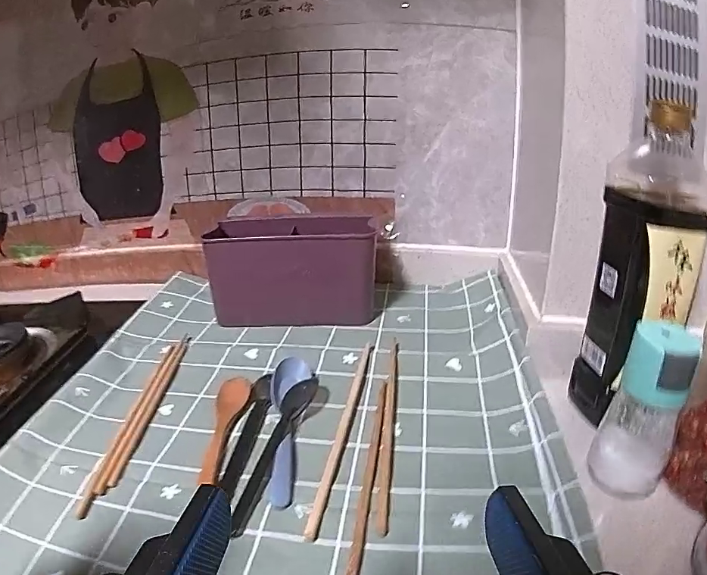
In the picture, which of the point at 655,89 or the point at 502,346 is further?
the point at 502,346

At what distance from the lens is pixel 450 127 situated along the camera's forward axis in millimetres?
545

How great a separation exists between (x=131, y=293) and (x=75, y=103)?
0.32 meters

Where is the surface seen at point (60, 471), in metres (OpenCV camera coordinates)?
(-0.237, 0.136, 0.297)

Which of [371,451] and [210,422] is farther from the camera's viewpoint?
[210,422]

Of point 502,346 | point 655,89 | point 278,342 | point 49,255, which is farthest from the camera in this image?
point 49,255

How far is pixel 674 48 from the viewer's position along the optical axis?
296 mm

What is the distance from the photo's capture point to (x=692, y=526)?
23.1 cm

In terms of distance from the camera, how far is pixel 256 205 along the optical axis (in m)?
0.62

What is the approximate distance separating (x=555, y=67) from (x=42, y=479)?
1.814ft

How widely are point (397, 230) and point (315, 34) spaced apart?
0.28 metres

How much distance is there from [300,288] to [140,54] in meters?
0.42

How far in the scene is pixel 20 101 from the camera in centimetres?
58.7

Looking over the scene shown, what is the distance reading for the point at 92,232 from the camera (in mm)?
663

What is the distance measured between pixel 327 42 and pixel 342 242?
0.27m

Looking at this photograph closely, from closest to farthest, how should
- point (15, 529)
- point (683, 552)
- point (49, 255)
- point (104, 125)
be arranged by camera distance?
point (683, 552) < point (15, 529) < point (104, 125) < point (49, 255)

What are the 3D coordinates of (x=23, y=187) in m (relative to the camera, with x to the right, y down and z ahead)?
(-0.562, -0.200, 0.647)

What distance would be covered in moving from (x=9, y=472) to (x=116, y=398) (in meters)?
0.13

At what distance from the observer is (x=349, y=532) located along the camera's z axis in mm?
255

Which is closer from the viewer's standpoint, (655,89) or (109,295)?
(655,89)

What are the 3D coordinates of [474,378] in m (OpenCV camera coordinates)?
(0.111, 0.081, 0.409)

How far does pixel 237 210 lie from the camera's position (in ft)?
2.04

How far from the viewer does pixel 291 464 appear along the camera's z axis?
31.4 centimetres
